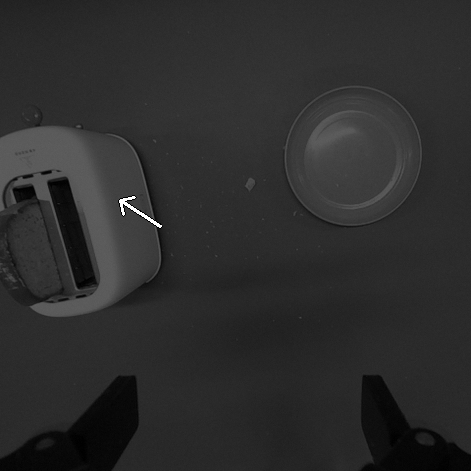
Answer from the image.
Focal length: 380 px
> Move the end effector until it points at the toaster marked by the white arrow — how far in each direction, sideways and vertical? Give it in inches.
Left by 7.2 inches / up by 3.3 inches
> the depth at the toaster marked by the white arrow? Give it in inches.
18.6 inches
